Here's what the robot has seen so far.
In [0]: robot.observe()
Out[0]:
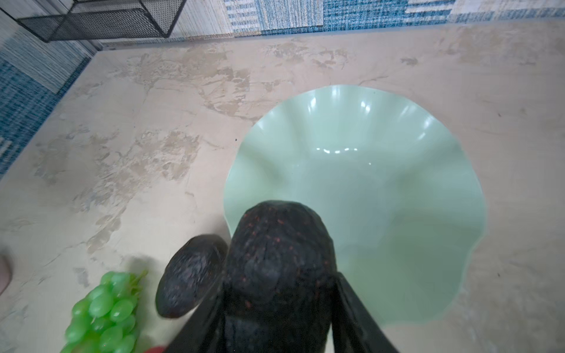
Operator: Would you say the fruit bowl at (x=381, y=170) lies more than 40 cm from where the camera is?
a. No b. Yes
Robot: a.
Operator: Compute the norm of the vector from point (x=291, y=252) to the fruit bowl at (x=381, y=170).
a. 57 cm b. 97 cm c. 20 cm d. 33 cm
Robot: c.
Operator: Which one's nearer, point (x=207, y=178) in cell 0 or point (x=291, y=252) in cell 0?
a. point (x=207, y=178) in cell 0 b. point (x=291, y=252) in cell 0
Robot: b.
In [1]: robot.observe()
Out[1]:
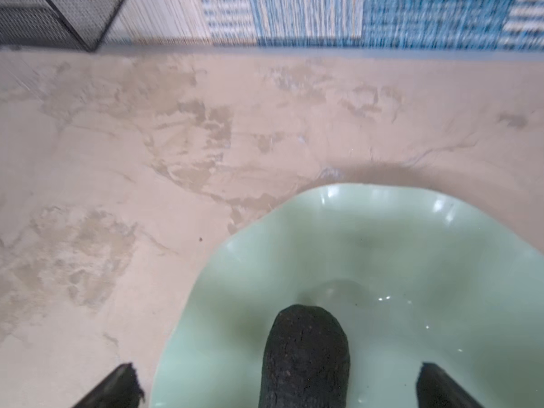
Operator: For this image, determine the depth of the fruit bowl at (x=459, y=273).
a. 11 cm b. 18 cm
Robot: b.
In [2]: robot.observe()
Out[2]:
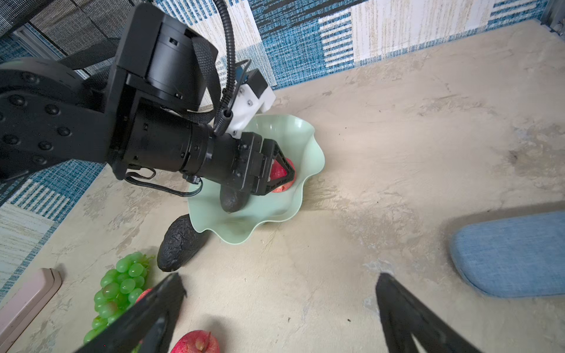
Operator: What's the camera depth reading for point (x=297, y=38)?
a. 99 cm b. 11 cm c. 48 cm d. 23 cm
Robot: c.
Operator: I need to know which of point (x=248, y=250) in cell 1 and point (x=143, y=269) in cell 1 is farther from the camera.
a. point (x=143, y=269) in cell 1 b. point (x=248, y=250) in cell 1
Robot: a.
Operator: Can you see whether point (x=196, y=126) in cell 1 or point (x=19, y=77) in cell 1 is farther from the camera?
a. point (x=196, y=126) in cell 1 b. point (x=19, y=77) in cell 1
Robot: b.
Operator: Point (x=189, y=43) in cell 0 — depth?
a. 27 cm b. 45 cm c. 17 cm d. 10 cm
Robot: b.
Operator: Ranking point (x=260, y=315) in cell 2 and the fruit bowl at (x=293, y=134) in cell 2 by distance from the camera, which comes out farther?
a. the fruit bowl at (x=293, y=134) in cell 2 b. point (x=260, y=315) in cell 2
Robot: a.
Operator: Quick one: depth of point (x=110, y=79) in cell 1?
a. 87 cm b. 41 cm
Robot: b.
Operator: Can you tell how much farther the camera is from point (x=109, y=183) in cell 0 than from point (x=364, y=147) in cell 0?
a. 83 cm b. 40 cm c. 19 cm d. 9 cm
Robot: d.
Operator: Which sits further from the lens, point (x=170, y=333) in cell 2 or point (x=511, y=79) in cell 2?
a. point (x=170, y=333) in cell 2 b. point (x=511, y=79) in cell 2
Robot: b.
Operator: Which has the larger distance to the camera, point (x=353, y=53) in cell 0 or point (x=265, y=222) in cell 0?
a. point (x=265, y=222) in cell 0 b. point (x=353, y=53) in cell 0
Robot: b.
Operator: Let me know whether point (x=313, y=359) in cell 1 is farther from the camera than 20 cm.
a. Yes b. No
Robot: b.
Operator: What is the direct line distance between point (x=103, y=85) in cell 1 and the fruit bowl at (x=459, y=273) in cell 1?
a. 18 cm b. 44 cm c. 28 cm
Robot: b.
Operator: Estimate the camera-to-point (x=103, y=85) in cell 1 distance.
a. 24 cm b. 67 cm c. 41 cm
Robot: c.
